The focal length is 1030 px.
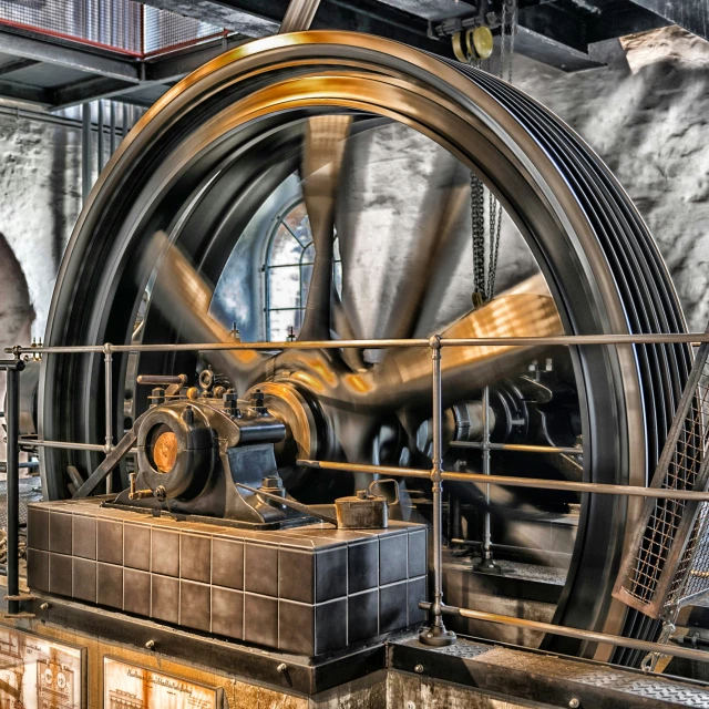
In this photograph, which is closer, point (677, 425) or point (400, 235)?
point (677, 425)

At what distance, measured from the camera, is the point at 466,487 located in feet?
12.8

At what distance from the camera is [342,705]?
7.43ft

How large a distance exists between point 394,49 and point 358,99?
259 millimetres

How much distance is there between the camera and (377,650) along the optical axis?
234 cm

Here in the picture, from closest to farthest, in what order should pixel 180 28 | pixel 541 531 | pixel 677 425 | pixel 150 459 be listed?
pixel 677 425 → pixel 150 459 → pixel 541 531 → pixel 180 28

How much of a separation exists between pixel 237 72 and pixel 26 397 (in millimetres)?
2212

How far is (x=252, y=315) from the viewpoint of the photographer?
25.8 ft

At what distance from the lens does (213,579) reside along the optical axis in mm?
2412

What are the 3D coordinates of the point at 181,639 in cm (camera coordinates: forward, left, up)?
(249, 42, -69)

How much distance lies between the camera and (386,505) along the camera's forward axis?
2449 millimetres

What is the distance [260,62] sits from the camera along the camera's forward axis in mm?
3281

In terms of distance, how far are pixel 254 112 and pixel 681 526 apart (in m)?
2.03

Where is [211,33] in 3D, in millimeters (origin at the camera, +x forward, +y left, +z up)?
(6305, 878, 1962)

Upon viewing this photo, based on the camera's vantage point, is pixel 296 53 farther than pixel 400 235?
No

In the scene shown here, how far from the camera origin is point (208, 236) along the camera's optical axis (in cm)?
412

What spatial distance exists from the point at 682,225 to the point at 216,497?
3.47 metres

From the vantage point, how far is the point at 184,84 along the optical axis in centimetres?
355

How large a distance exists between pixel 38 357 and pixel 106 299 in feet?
9.56

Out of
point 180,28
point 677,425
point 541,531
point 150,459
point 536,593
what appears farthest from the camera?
point 180,28

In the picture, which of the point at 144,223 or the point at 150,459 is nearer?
the point at 150,459

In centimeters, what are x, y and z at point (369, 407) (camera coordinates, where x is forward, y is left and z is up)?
(333, -5, -17)

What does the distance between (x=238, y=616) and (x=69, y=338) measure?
178 centimetres
